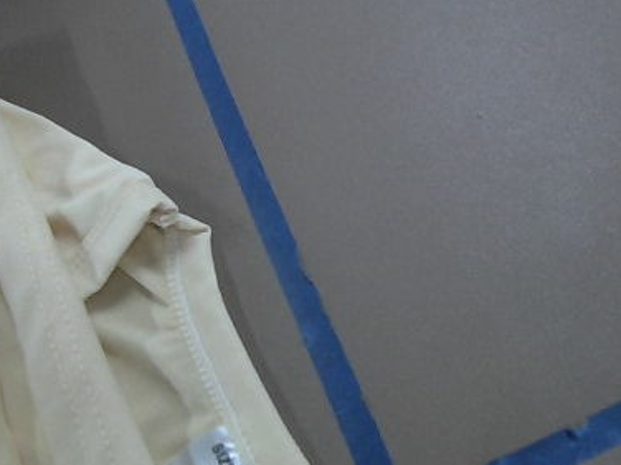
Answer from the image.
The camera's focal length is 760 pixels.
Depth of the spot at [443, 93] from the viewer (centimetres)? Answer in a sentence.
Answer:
From the viewpoint of this photo, the spot at [443, 93] is 26.2 cm away.
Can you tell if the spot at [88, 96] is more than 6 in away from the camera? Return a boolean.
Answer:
True
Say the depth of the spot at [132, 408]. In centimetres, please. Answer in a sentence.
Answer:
Relative to the camera, the spot at [132, 408] sits at a depth of 24.4 cm.
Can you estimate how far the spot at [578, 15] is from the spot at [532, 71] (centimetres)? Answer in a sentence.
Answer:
The segment joining the spot at [532, 71] and the spot at [578, 15] has a length of 2.8 cm.
